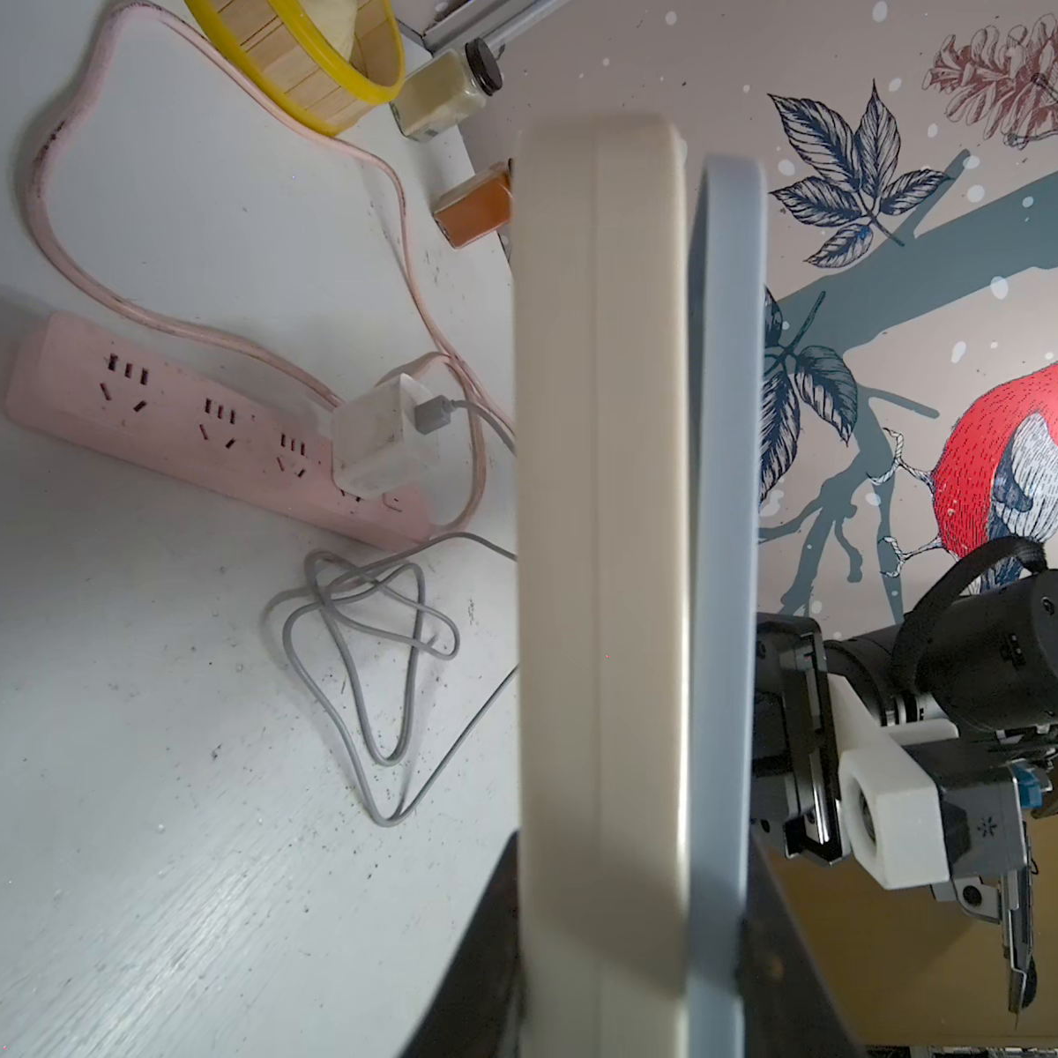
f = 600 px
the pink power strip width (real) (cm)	4.9
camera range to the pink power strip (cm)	28.3
